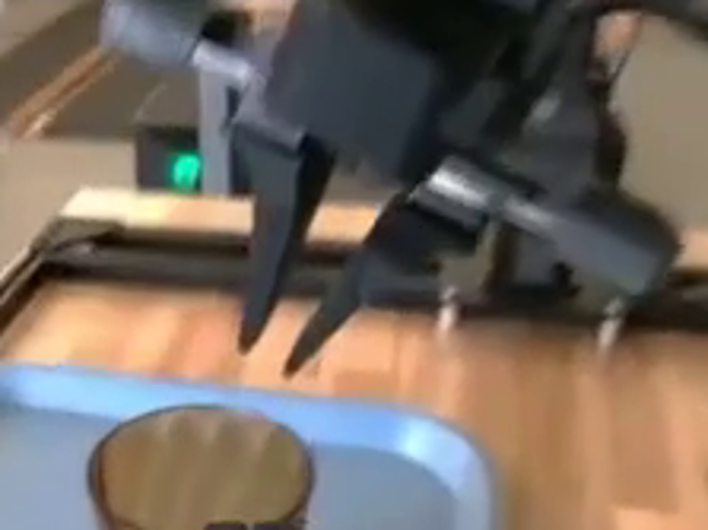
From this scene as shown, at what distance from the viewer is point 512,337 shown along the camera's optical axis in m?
0.739

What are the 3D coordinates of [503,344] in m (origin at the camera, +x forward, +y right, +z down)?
(0.729, 0.098, 0.056)

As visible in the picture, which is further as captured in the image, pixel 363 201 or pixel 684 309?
pixel 363 201

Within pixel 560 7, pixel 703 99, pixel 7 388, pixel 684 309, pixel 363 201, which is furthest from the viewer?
pixel 703 99

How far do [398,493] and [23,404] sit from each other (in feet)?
0.789

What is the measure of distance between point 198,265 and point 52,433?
22.6 centimetres

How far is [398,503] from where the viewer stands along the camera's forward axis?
0.561 m

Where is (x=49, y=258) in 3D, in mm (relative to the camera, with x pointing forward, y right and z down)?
(789, -239, -6)

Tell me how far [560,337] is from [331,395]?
17.6 centimetres

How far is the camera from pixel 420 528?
1.781 feet

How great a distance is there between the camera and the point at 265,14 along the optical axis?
1.061 ft

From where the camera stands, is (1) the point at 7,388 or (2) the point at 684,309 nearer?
(1) the point at 7,388

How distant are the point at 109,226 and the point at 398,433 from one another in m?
0.354

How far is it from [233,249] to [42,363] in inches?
7.81

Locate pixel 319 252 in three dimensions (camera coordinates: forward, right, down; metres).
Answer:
(0.807, -0.029, -0.009)

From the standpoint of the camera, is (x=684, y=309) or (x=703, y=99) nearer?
(x=684, y=309)

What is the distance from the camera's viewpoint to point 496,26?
27.7 centimetres

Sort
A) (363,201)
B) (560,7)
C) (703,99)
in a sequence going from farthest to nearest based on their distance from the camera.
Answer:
1. (703,99)
2. (363,201)
3. (560,7)

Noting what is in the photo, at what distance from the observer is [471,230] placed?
1.038 ft

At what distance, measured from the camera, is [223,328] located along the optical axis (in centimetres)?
73.2

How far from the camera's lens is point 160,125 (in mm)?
2418

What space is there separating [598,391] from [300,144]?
42.0 centimetres

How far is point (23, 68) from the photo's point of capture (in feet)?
14.979
